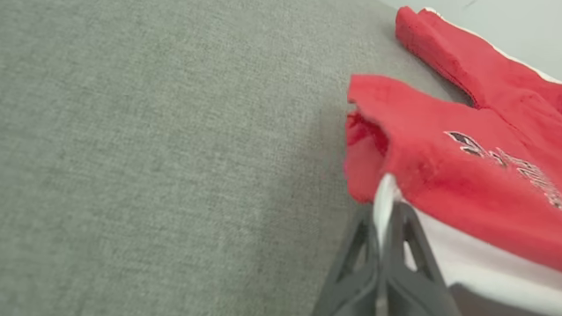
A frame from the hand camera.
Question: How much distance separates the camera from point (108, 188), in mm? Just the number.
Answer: 151

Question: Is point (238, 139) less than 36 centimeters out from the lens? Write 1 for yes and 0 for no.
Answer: 1

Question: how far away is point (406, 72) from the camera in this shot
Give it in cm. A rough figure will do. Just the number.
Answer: 27

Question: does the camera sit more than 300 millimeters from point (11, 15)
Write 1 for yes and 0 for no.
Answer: 0

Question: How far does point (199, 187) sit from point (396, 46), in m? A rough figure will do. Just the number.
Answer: 0.20

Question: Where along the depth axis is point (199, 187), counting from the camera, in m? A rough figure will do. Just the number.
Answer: 0.16

